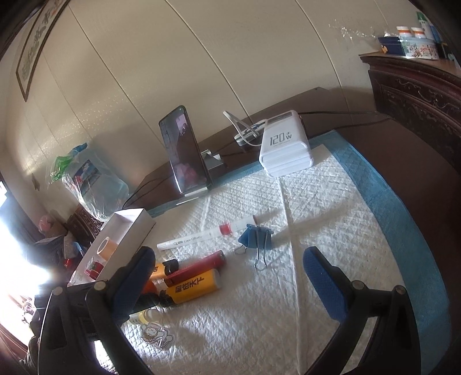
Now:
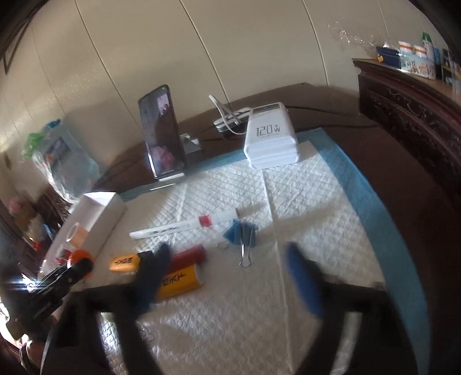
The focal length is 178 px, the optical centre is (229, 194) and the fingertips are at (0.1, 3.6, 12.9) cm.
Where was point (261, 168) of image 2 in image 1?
[278, 175]
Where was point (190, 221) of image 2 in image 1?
[212, 230]
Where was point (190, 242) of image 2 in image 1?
[212, 249]
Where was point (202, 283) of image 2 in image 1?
[220, 287]
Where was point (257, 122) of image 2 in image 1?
[271, 132]
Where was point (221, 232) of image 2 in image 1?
[238, 238]
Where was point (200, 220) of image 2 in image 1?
[221, 229]
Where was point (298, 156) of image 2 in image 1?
[312, 160]
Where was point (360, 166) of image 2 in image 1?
[374, 162]
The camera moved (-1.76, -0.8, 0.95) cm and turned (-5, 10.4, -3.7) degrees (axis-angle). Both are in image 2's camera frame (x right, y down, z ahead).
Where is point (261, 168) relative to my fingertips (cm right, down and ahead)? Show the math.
Same point in image 1: (278, 175)
Lens distortion: small
Without the rotation = (278, 175) rotated by (5, -10.4, 3.7) degrees = (247, 162)
Parallax in x = 247 − 261 = -14 px
Pixels from centre = 247 − 229 = 18 px
Depth = (focal length × move right − pixels from centre × move ahead) / parallax = (178 × (-1.76) − 18 × 0.95) / (-14) = (-313.28 − 17.1) / (-14) = -330.38 / (-14) = 23.6 cm
Right of the camera ≈ 4.4 cm
Down from the camera ≈ -3.6 cm
From the fingertips = (right, down, depth) − fingertips = (4.4, -3.6, 23.6) − (0.1, 3.6, 12.9) = (4.3, -7.2, 10.7) cm
Between the fingers? no
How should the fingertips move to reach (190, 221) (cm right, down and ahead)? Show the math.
Same point in image 1: (212, 230)
Lens distortion: small
Without the rotation = (212, 230) rotated by (5, -10.4, 3.7) degrees = (177, 213)
Parallax in x = 177 − 190 = -13 px
Pixels from centre = 177 − 229 = -52 px
Depth = (focal length × move right − pixels from centre × move ahead) / parallax = (178 × (-1.76) − (-52) × 0.95) / (-13) = (-313.28 − (-49.4)) / (-13) = -263.88 / (-13) = 20.3 cm
Right of the camera = (x − centre x) × depth / focal length = (190 − 229) × 20.3 / 178 = -4.4 cm
Down from the camera = (y − centre y) × depth / focal length = (221 − 194) × 20.3 / 178 = 3.1 cm
From the fingertips = (right, down, depth) − fingertips = (-4.4, 3.1, 20.3) − (0.1, 3.6, 12.9) = (-4.5, -0.5, 7.4) cm
Between the fingers? no
